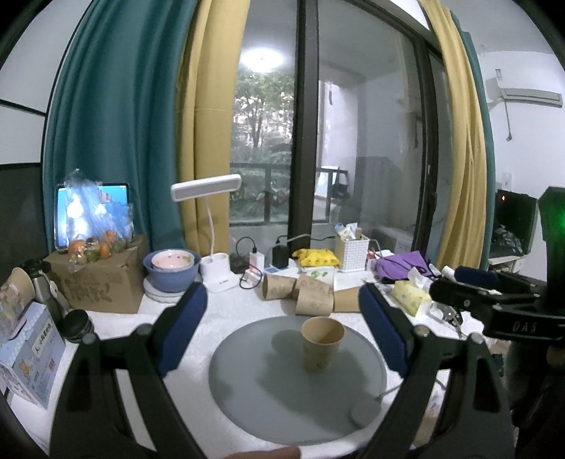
What distance separates the spot at (400,365) from the round grey mat at (268,388)? Use a full sentence.
As the crow flies, the spot at (400,365) to the round grey mat at (268,388) is 30.4 cm.
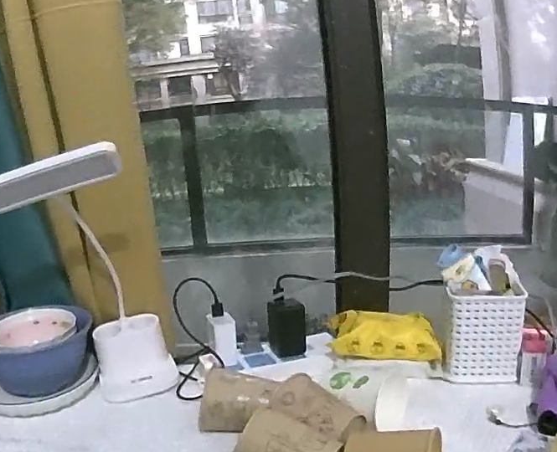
What distance separates the white basket at (487,327) from the desk lamp at (125,325)? Use a full sentence.
As the crow flies, the white basket at (487,327) to the desk lamp at (125,325) is 46.4 cm.
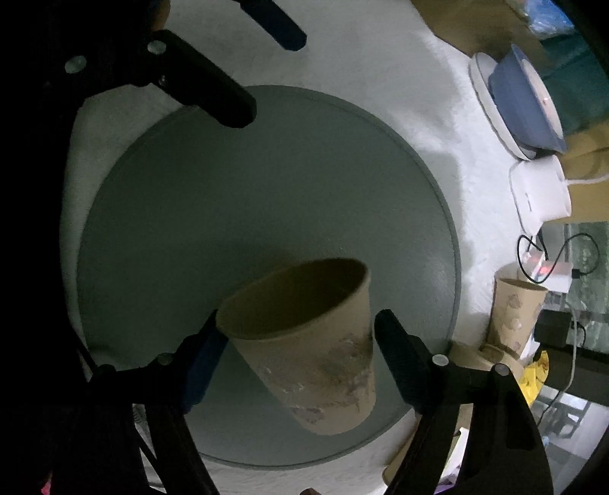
What distance separates the brown paper cup at (312,343) from the round grey tray at (228,190)? Use a full sentence.
As the crow flies, the brown paper cup at (312,343) to the round grey tray at (228,190) is 10.2 cm.
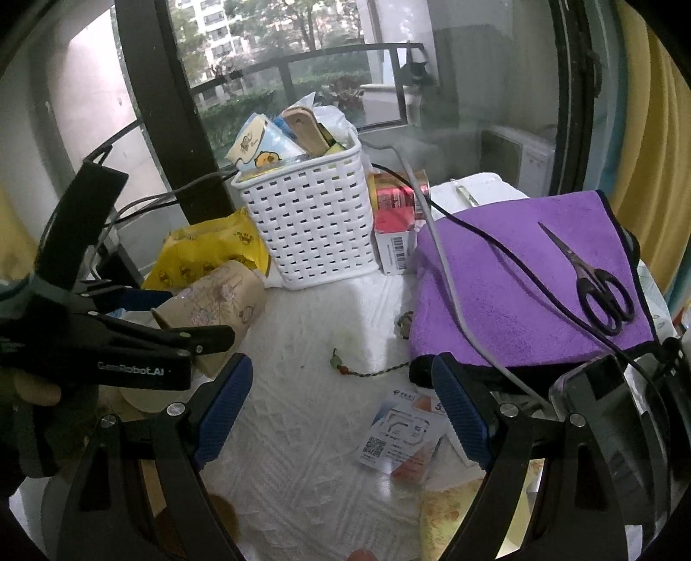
What distance separates the brown cup at (216,297) from the purple cloth at (496,302)? Use a full sentence.
As the crow flies, the brown cup at (216,297) to the purple cloth at (496,302) is 20.0 cm.
